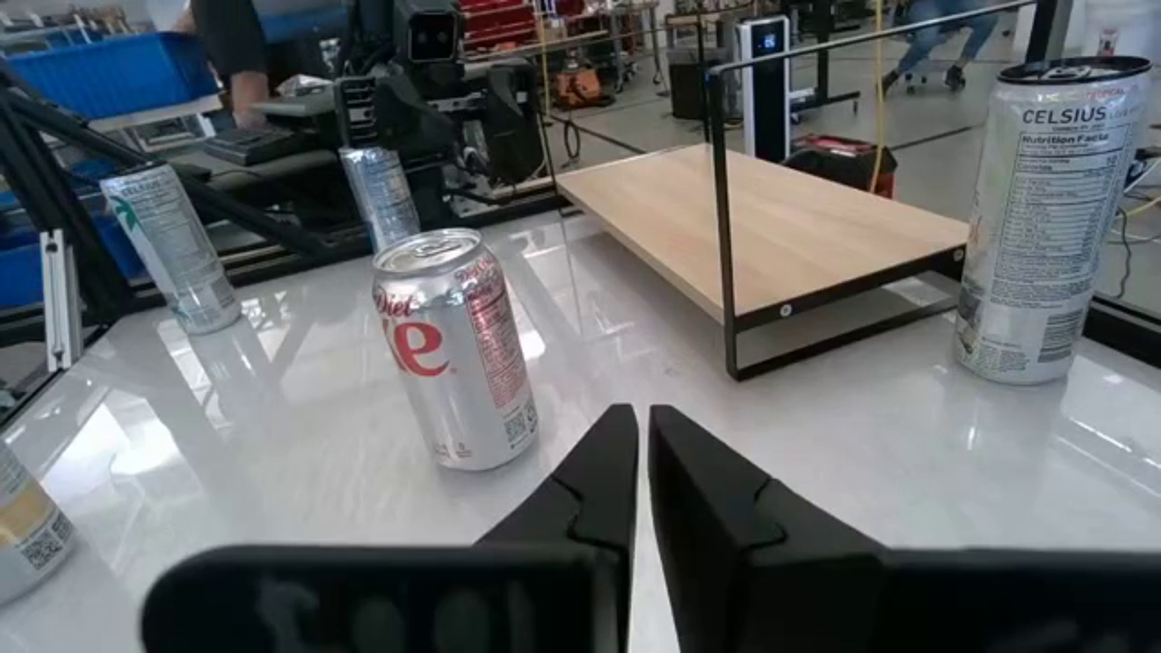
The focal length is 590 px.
Q1. To pick up the silver-topped can at (441, 289), how wide is it across?
[A] 3.6cm [B] 6.3cm [C] 2.1cm [D] 1.2cm
A1. B

Q2. What is the length of the silver-topped can at (441, 289) at its widest or tallest, whichever is longer?
[A] 13.0cm [B] 3.1cm [C] 6.3cm
A2. A

Q3. What's the range from the camera to the silver-topped can at (441, 289)?
[A] 4.1cm [B] 14.6cm [C] 27.4cm [D] 7.7cm
A3. C

